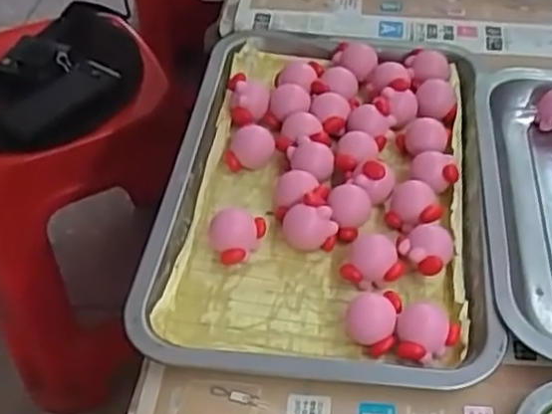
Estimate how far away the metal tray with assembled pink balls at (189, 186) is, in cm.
47.4
